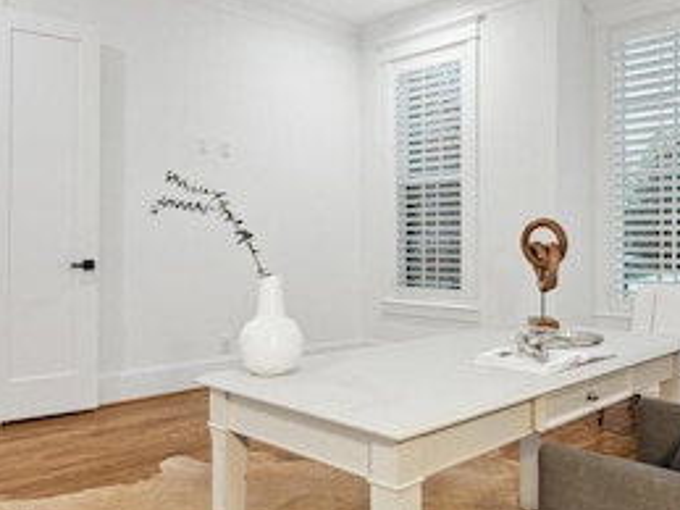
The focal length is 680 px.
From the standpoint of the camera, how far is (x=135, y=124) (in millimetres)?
4859

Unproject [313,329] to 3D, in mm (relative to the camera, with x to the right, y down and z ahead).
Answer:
(-176, 642, 5858)

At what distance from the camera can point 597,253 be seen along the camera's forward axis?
4668 millimetres

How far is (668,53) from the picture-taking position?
433cm

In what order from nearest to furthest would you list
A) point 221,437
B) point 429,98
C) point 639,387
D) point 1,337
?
point 221,437, point 639,387, point 1,337, point 429,98

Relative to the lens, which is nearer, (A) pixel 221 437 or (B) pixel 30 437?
(A) pixel 221 437

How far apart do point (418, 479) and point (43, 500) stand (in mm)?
2276

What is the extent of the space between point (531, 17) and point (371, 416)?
13.5ft

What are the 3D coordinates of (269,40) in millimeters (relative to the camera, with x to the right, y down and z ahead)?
(-512, -1686, 5539)

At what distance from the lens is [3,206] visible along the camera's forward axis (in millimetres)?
4194

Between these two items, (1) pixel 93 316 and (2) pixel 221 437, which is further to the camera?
(1) pixel 93 316

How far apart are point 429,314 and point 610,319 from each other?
1487 millimetres

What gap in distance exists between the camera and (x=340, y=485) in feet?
10.1

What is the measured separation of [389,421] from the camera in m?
1.29

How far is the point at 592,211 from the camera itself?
15.4 feet

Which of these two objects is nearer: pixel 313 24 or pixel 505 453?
pixel 505 453

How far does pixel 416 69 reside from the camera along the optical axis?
5.65 meters

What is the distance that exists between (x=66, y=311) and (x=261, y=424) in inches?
126

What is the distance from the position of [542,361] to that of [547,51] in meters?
3.37

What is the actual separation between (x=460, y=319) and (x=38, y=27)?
3.44 m

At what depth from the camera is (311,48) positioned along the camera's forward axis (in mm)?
5813

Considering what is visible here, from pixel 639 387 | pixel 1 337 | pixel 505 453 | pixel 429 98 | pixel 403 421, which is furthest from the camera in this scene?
pixel 429 98

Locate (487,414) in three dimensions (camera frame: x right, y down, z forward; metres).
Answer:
(0.32, 0.34, 1.43)
